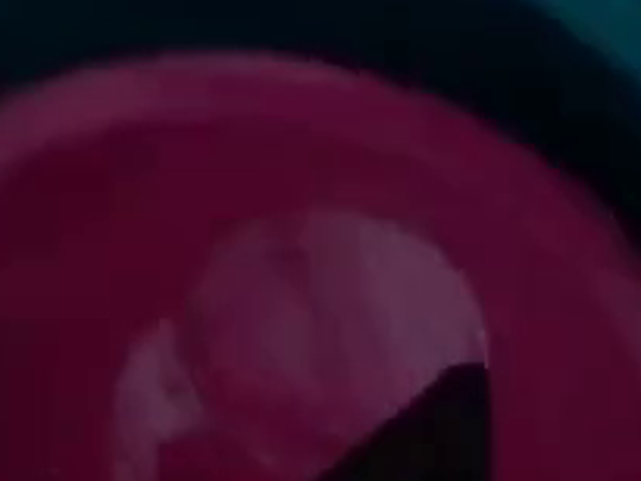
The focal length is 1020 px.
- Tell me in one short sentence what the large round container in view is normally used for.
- It is normally used for holding things such as food.
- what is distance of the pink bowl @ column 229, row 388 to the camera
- About 143 mm
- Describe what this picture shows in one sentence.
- A dim, blurry close-up looks into a round pink container with a pale, shiny patch inside it, a dark angular shape at the bottom edge, and a dark teal background.
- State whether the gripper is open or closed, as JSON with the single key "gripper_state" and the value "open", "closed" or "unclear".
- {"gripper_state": "unclear"}
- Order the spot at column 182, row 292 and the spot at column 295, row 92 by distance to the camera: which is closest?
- The spot at column 295, row 92
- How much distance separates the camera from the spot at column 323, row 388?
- About 140 mm
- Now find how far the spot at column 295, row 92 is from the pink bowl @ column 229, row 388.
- About 46 mm
